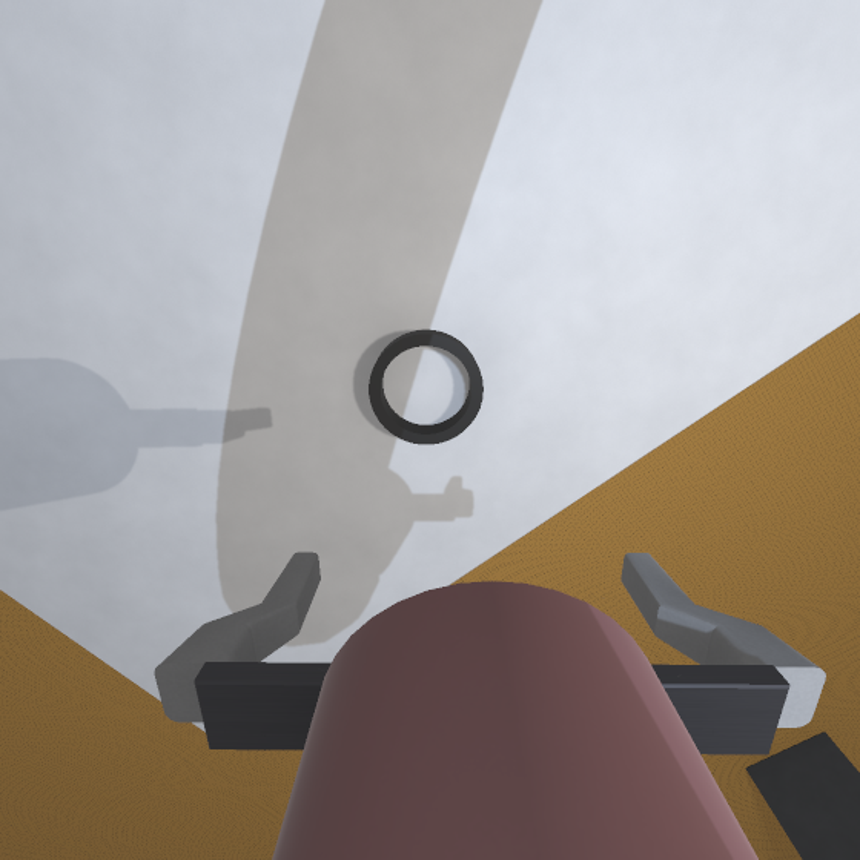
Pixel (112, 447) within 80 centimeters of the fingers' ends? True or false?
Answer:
true
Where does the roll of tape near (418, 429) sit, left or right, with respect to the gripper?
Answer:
left
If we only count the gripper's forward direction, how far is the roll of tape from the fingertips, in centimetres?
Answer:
24.9 centimeters
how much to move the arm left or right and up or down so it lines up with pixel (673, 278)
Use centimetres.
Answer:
right 18.0 centimeters, up 9.2 centimeters
